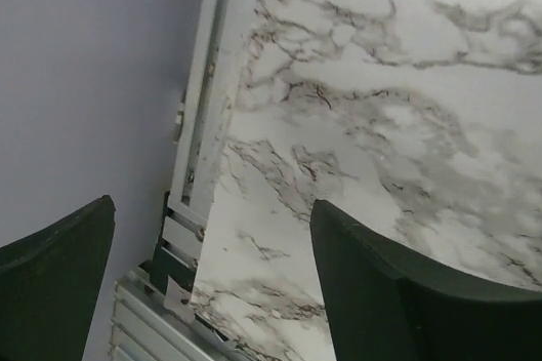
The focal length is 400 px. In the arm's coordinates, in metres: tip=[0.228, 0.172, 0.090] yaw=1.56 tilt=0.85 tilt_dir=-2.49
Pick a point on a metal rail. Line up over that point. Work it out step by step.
Metal rail: pixel (206, 114)
Spot straight below the gripper: (300, 167)
Error right in the image ≈ -0.078 m
Error up in the image ≈ 0.020 m
Image right, in the arm's axes = (cos(yaw), sin(yaw)) = (cos(1.56), sin(1.56)) = (0.011, 1.000)
Image up, in the arm's axes = (-sin(yaw), cos(yaw)) = (-1.000, 0.011)
Move = error right × image right + error up × image up = -0.078 × (0.011, 1.000) + 0.020 × (-1.000, 0.011) = (-0.021, -0.078) m
Goal = tip + move = (0.228, 0.172) + (-0.021, -0.078) = (0.207, 0.094) m
Length of the move = √((-0.021)² + (-0.078)²) = 0.081 m
Lined up before moving (within 0.02 m)? 0.081 ≥ 0.02, so no
